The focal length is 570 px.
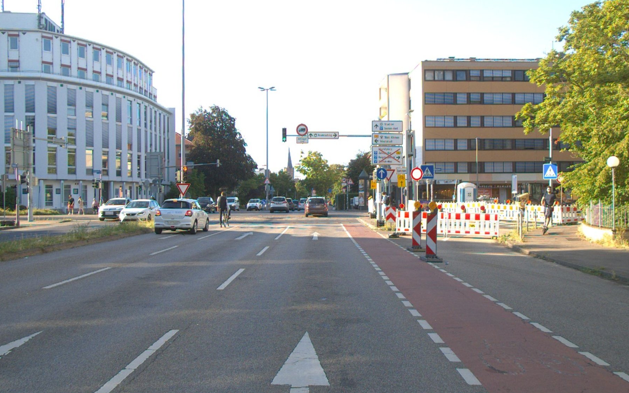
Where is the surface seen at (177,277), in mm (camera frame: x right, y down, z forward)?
(-2694, 1522, 11219)

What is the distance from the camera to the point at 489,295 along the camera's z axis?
30.3 feet

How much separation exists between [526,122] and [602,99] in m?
3.98

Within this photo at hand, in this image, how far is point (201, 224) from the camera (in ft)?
84.7

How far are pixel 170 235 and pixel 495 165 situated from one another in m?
56.9

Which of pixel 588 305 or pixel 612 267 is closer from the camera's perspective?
pixel 588 305

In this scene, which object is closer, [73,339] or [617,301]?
[73,339]

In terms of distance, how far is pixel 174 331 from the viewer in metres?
6.71

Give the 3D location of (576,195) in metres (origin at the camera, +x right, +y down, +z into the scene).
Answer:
(10.33, -0.06, 22.17)

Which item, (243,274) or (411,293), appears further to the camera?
(243,274)

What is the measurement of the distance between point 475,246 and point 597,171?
519 centimetres

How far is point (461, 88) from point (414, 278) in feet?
214

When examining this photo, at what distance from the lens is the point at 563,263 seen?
571 inches

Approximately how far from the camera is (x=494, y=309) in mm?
8134

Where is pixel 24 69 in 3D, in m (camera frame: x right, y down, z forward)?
(-35.99, -15.07, 71.03)

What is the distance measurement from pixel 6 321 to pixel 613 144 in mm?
18160

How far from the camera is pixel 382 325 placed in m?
7.03

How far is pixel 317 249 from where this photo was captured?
17477 millimetres

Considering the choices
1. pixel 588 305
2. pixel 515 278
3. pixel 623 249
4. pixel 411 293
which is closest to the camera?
pixel 588 305

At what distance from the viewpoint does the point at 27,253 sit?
49.2 ft

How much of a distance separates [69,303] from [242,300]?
256cm

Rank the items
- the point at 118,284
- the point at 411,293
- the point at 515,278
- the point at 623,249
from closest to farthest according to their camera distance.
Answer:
1. the point at 411,293
2. the point at 118,284
3. the point at 515,278
4. the point at 623,249

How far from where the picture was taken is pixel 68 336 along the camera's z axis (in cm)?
647
